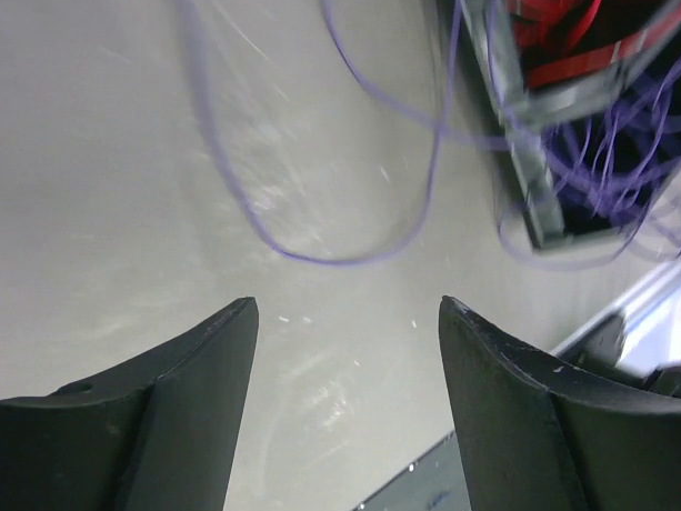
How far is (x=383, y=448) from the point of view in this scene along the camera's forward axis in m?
0.349

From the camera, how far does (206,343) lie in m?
0.102

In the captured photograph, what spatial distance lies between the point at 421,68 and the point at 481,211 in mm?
121

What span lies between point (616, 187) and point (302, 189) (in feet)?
0.806

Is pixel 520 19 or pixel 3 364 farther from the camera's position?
pixel 520 19

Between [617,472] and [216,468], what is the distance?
0.287ft

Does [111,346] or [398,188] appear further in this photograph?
[398,188]

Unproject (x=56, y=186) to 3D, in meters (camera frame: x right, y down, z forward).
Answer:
(-0.122, -0.030, 0.184)

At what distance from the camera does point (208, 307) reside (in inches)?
9.30

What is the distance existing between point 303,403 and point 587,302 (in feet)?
1.146

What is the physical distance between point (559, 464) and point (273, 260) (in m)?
0.202

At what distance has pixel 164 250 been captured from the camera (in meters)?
0.216

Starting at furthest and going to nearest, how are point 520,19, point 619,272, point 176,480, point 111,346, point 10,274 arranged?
1. point 619,272
2. point 520,19
3. point 111,346
4. point 10,274
5. point 176,480

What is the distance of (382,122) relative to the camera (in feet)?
0.871

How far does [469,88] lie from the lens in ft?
0.971

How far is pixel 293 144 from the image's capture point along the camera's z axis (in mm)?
238

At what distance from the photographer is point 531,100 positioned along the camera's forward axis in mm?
262

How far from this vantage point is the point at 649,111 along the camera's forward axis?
0.356 m

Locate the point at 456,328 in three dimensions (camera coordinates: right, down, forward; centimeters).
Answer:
(3.3, 2.1, 12.4)

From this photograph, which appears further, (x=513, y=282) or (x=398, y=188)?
(x=513, y=282)

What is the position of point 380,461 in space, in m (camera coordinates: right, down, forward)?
(0.032, 0.167, 0.351)

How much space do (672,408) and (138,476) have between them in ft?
0.239

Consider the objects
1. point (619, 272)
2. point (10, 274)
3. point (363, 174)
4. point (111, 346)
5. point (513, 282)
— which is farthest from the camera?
point (619, 272)
